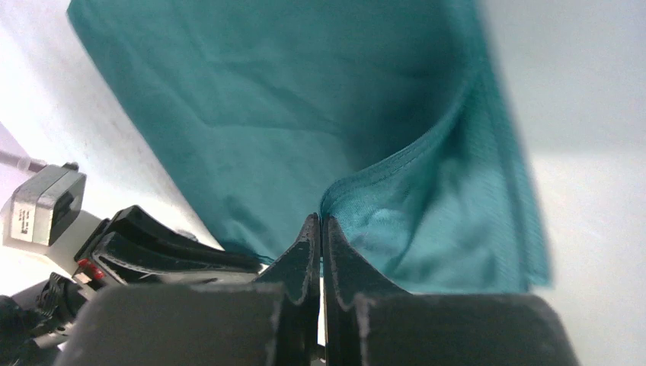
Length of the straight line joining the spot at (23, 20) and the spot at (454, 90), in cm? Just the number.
39.2
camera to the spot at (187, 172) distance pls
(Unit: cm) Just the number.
26.6
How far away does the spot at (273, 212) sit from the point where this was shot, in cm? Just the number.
23.8
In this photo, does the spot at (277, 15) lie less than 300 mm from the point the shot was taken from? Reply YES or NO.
YES.
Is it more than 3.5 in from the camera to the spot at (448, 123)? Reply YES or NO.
YES.
